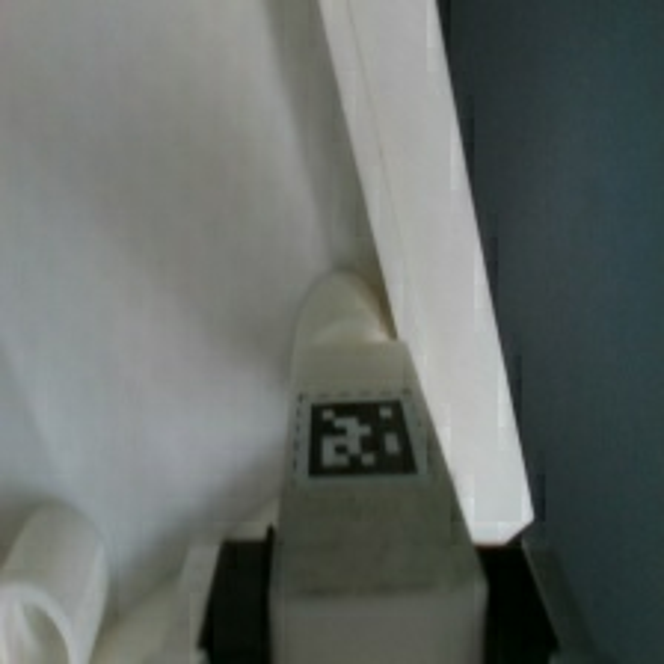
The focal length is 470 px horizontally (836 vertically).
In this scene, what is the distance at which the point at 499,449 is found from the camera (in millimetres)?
149

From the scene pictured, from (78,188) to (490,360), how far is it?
136 millimetres

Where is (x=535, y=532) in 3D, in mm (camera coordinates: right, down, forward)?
(80, 47, 191)

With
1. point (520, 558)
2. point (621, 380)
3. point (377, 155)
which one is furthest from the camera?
point (621, 380)

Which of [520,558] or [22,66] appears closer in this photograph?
[520,558]

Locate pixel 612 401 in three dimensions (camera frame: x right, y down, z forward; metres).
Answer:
(0.105, 0.016, 0.180)

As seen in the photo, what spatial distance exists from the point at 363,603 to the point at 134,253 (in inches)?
4.79

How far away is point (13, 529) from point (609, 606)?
0.791 feet

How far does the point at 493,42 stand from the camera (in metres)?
0.152

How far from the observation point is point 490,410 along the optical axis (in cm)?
14.6

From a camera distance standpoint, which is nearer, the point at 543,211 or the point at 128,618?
the point at 543,211

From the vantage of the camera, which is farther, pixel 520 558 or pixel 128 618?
pixel 128 618

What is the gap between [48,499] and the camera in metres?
0.177

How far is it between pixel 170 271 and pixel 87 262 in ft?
0.090

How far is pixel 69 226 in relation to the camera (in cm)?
15.7

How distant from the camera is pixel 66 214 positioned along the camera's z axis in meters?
0.156

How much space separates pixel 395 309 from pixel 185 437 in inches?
3.38

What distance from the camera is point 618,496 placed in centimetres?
18.9

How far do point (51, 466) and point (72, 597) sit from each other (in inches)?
1.16

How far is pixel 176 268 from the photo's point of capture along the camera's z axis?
0.530 ft

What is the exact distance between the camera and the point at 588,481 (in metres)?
0.187

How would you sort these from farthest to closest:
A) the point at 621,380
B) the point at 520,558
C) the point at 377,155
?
the point at 621,380
the point at 377,155
the point at 520,558

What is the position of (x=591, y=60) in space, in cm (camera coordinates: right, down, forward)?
(8.4, -4.9, 15.5)
